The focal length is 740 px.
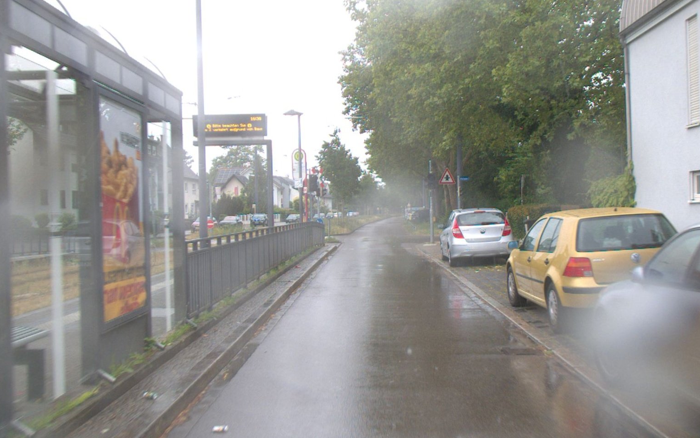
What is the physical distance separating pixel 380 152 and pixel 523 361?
6322cm

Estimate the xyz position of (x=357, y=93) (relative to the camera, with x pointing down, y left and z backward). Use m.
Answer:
(-8.61, -0.54, -53.19)

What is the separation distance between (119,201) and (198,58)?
461cm

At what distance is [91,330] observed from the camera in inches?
224

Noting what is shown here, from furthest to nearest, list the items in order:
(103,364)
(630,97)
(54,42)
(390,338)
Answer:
(630,97) > (390,338) > (103,364) > (54,42)

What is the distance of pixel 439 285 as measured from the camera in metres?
34.9

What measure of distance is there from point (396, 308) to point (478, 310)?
26.6ft

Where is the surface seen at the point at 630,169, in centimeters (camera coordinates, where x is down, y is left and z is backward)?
(-126, -746, -1943)

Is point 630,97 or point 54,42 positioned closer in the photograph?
point 54,42

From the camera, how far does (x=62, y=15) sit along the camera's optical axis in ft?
16.7

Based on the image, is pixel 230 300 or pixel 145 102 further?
pixel 230 300

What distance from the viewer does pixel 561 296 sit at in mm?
8899

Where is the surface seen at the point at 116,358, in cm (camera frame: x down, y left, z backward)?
(108, 190, -611)

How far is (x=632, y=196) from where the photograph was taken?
63.8 ft

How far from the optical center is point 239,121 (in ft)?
54.4

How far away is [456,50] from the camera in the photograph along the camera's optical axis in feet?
90.9

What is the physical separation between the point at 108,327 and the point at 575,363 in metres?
4.51

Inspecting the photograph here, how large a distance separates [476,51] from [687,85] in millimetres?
10381

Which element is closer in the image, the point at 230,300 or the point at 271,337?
the point at 271,337

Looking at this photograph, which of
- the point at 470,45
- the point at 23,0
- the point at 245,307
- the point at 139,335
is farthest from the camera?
the point at 470,45

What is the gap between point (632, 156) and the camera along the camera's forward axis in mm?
19486

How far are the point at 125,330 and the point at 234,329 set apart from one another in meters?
3.14

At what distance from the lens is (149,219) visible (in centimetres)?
695
